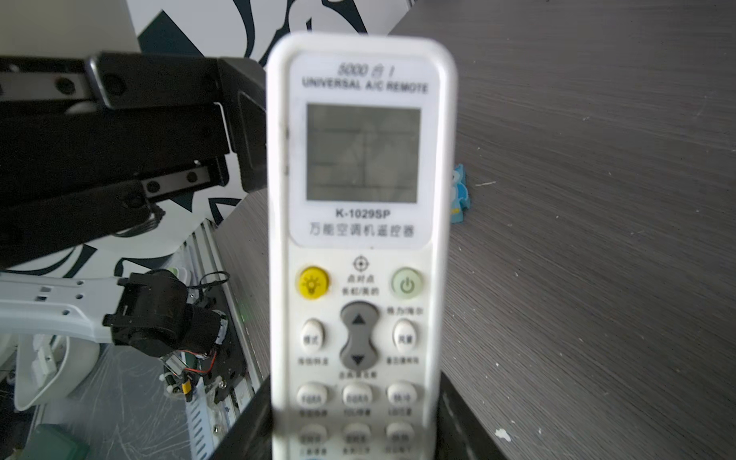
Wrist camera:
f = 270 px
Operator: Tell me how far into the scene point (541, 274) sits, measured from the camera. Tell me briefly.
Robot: It's about 26.9cm away.
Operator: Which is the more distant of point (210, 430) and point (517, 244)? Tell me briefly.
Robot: The more distant is point (210, 430).
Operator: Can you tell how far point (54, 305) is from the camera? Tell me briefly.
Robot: It's about 28.6cm away.
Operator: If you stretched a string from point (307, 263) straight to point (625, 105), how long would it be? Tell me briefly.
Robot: Around 40.2cm, point to point.
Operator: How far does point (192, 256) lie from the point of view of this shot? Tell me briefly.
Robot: Its depth is about 58.7cm.
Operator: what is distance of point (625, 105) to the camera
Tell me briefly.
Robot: The camera is 30.9cm from point (625, 105).
